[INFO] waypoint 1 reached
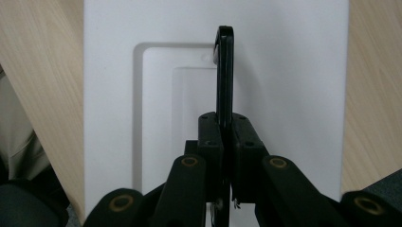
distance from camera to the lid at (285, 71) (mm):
167
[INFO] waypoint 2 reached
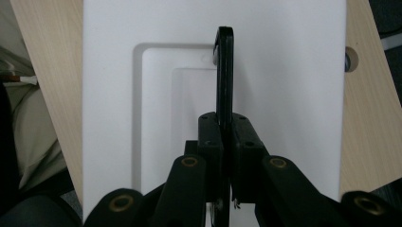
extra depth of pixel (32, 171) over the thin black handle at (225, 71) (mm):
289
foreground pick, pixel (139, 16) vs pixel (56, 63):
pixel (139, 16)
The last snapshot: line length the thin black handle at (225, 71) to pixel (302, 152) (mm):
126
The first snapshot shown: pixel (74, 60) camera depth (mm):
242
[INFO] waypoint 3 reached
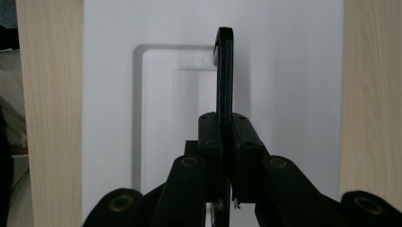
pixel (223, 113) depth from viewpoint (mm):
92
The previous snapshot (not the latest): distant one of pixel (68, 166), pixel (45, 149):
pixel (45, 149)
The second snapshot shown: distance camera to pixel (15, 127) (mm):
362
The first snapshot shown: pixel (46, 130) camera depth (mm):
240
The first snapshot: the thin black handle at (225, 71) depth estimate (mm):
89
